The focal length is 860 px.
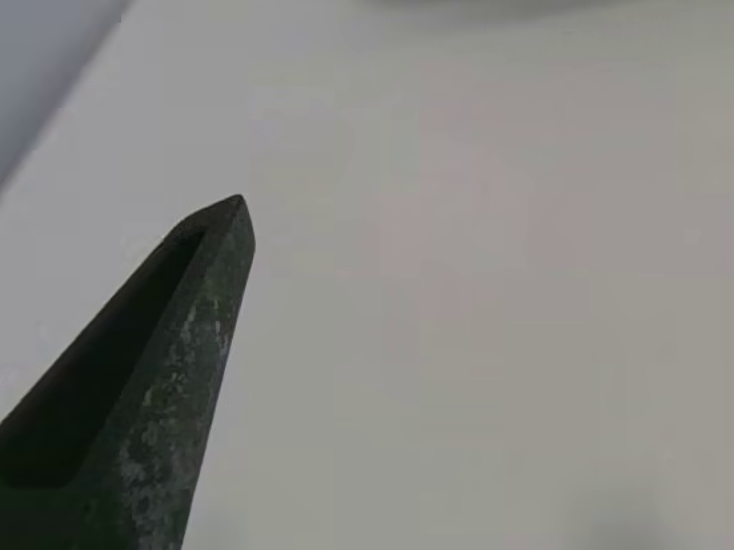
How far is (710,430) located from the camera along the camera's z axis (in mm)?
214

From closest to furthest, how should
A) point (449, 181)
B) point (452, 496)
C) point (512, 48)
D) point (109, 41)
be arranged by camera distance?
point (452, 496)
point (449, 181)
point (512, 48)
point (109, 41)

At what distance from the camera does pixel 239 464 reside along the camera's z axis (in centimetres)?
26.2

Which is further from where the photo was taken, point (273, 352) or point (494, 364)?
point (273, 352)

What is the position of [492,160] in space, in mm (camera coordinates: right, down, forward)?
(51, -46, 338)

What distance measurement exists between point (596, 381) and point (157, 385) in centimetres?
17.2

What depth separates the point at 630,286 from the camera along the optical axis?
26.2 centimetres

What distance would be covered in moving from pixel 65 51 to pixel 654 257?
413 mm

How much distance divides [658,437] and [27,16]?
45.0cm

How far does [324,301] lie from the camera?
305 mm

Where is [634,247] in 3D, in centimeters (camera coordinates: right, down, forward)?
(8.9, -0.9, 27.5)

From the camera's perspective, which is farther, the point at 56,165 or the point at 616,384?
the point at 56,165

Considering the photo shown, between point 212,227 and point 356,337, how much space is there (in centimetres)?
17.3

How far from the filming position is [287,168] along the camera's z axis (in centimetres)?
38.3

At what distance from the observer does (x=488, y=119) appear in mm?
364

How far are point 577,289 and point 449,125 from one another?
0.13 metres

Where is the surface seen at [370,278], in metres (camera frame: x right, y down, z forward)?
(0.003, 0.001, 0.307)

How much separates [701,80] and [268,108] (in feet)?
0.68

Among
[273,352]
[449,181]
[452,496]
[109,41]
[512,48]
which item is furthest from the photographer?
[109,41]

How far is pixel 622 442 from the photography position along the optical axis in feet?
0.73

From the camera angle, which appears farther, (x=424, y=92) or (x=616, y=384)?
(x=424, y=92)

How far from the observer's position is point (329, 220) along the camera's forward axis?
342 millimetres

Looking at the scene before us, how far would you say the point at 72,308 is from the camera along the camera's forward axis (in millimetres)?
350
